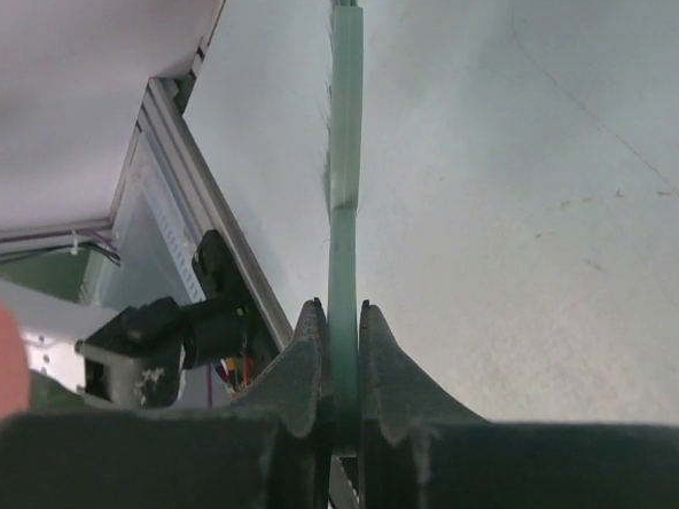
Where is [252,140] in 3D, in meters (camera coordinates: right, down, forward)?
(-0.080, -0.106, 0.460)

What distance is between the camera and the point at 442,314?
329 millimetres

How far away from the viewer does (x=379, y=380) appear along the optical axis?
0.09 metres

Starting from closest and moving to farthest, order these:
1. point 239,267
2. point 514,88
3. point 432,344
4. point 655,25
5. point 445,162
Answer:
point 655,25 < point 514,88 < point 445,162 < point 432,344 < point 239,267

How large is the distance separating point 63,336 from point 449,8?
0.39 m

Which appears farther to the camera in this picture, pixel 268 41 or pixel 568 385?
pixel 268 41

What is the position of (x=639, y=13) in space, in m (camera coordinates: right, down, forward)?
(0.136, -0.109, 0.218)

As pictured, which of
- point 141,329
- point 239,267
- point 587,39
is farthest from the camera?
point 239,267

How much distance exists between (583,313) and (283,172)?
26.9cm

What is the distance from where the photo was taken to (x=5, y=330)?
0.21m

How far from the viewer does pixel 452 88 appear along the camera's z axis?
0.972 feet

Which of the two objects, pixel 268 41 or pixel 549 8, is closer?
pixel 549 8

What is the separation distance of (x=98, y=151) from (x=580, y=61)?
60.0cm

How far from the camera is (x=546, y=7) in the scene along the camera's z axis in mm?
248

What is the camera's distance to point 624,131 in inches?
9.06

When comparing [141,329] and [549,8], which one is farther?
[141,329]

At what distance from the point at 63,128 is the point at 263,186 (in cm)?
30.2

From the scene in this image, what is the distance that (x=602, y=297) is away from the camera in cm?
25.0

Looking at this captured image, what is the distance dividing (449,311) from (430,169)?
9.4 cm

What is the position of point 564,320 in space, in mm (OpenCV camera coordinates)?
(124, 36, 267)

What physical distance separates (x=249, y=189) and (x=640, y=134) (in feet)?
1.11

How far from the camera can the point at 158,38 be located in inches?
21.62

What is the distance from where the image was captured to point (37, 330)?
0.42 m
